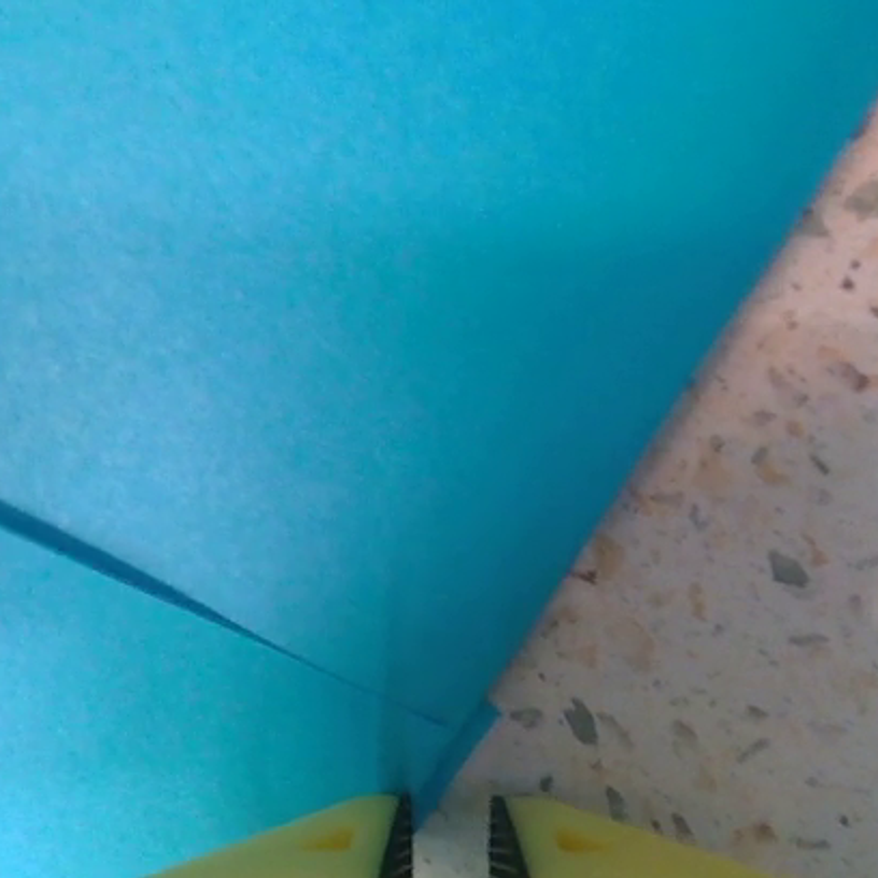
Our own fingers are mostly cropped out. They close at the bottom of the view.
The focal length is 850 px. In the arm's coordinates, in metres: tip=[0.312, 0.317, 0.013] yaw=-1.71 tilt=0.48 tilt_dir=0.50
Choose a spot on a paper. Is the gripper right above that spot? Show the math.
Paper: at (285, 323)
Going straight down, the gripper lands at: (461, 824)
Gap right in the image ≈ -0.015 m
Gap up in the image ≈ 0.055 m
Image right, in the arm's axes = (cos(yaw), sin(yaw)) = (cos(-1.71), sin(-1.71)) = (-0.139, -0.990)
Image up, in the arm's axes = (-sin(yaw), cos(yaw)) = (0.990, -0.139)
Move = gap right * image right + gap up * image up = -0.015 * (-0.139, -0.990) + 0.055 * (0.990, -0.139) = (0.057, 0.007) m
Target = tip + move = (0.312, 0.317) + (0.057, 0.007) = (0.369, 0.324) m
Length of the move = sqrt(0.057^2 + 0.007^2) = 0.057 m
Lined up (within 0.02 m)? 0.057 >= 0.02, so no
